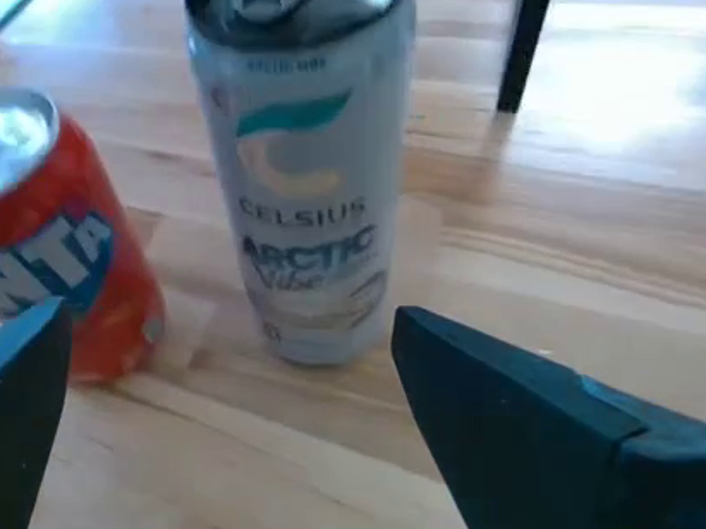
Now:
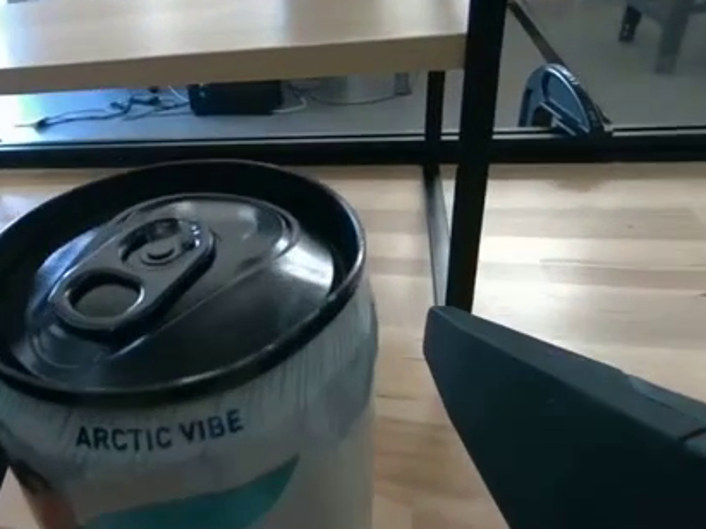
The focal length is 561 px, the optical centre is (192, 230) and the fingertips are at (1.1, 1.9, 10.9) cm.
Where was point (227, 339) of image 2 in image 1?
[325, 25]
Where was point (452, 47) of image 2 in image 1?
out of view
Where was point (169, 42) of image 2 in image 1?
out of view
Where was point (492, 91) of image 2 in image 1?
out of view
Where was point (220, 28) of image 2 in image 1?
out of view
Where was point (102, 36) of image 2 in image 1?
out of view
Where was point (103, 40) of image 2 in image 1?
out of view
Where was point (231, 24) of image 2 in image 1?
out of view
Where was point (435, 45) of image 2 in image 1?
out of view
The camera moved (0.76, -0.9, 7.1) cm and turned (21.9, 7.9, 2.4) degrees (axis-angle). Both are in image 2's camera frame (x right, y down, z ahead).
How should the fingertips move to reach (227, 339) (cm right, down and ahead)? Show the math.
In image 1: (325, 25)
Lens distortion: small
With the camera's turn undone = (325, 25) rotated by (-21.9, -7.9, -2.4) degrees = (235, 247)
Parallax in y = 247 − 339 = -92 px
Pixels from centre = 247 − 230 = 17 px
Depth = (focal length × move down − pixels from centre × move ahead) / parallax = (561 × (-0.9) − 17 × 7.1) / (-92) = (-504.9 − 120.7) / (-92) = -625.6 / (-92) = 6.8 cm
Right of the camera = (x − centre x) × depth / focal length = (227 − 192) × 6.8 / 561 = 0.4 cm
Down from the camera = (y − centre y) × depth / focal length = (339 − 230) × 6.8 / 561 = 1.3 cm
From the fingertips = (right, down, depth) − fingertips = (0.4, 1.3, 6.8) − (1.1, 1.9, 10.9) = (-0.7, -0.6, -4.1) cm
Between the fingers? no
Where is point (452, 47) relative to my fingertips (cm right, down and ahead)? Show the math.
In image 1: out of view, so can't triangulate
Depth ≈ 18.7 cm
Right of the camera = (x − centre x) × depth / focal length = (452 − 192) × 18.7 / 561 = 8.7 cm
Down from the camera = (y − centre y) × depth / focal length = (47 − 230) × 18.7 / 561 = -6.1 cm
From the fingertips = (right, down, depth) − fingertips = (8.7, -6.1, 18.7) − (1.1, 1.9, 10.9) = (7.6, -8.0, 7.8) cm
Between the fingers? no
